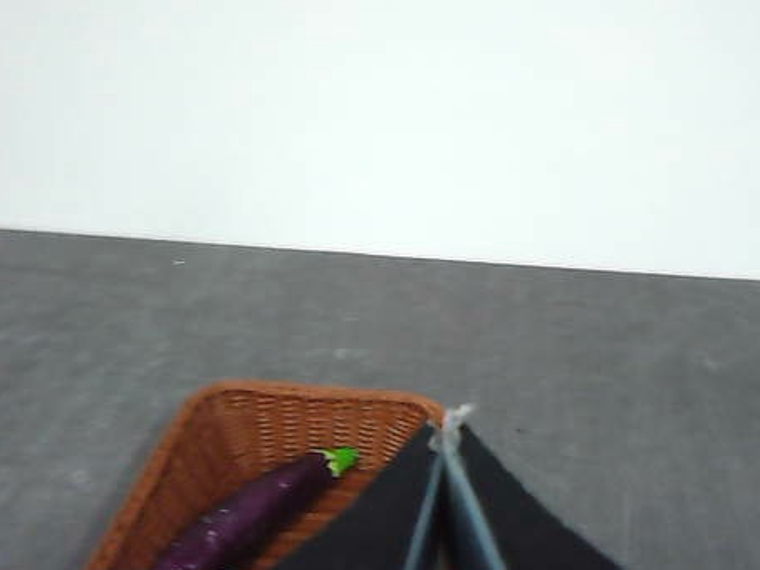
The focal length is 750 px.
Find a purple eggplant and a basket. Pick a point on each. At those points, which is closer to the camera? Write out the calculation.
Purple eggplant: pixel (249, 515), depth ≈ 48.2 cm
Basket: pixel (223, 436), depth ≈ 56.0 cm
Depths: 48.2 < 56.0
Closer: purple eggplant
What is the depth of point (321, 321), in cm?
74.5
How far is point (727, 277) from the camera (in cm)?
87.1
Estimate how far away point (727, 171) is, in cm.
79.5
